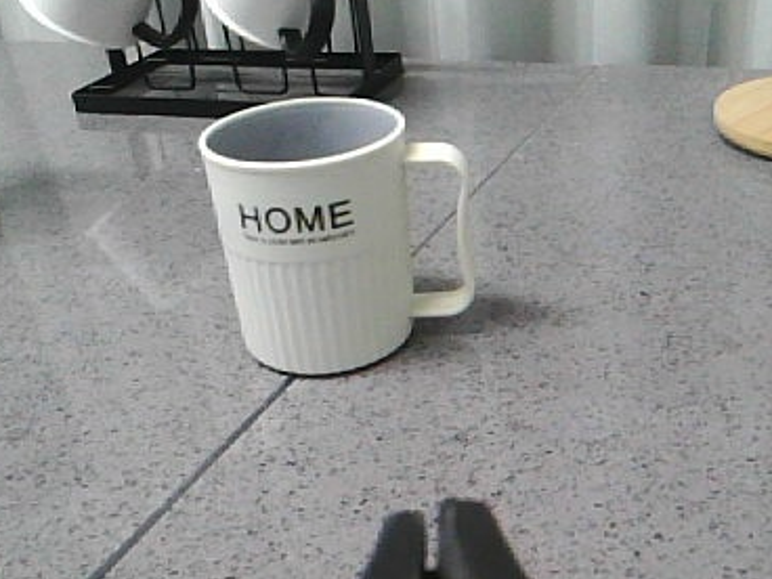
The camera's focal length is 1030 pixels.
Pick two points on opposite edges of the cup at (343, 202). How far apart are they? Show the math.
Actual span ≈ 11.6 cm
Edge pixels: (319, 96), (379, 358)
Span in the image = √((379 - 319)² + (358 - 96)²) = 269 px
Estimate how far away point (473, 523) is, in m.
0.109
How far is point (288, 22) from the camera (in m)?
0.685
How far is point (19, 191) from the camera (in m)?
0.648
